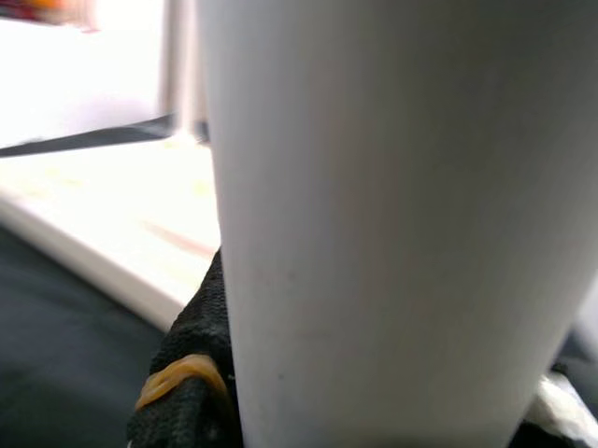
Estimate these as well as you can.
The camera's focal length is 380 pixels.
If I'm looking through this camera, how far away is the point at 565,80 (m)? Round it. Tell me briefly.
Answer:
From where the picture was taken, the point at 565,80 is about 0.04m away.
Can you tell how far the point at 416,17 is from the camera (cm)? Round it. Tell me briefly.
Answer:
Relative to the camera, the point at 416,17 sits at a depth of 4cm.
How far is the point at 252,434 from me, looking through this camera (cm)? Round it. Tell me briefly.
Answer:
In camera coordinates, the point at 252,434 has a depth of 7cm.
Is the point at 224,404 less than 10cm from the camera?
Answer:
Yep.
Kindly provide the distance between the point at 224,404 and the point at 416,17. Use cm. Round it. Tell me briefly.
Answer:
distance from the point at 224,404 to the point at 416,17 is roughly 6cm
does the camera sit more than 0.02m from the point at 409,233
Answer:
Yep.
